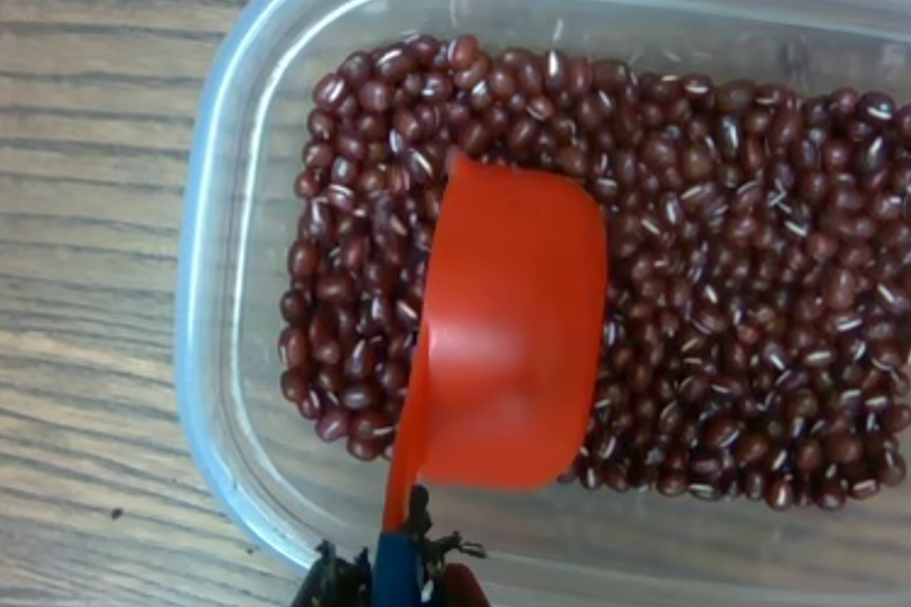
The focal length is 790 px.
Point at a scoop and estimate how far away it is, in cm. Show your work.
Position in the image: (502, 381)
Opposite edges: (481, 485), (540, 171)
Apparent size = √((540 - 481)² + (485 - 171)²) = 319 px
Physical size ≈ 5.6 cm
Distance = focal length × physical size / apparent size = 790 × 5.6 / 319 = 13.9 cm
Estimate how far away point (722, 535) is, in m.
0.205
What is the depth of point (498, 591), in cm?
21.0
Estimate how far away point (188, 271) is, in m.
0.132
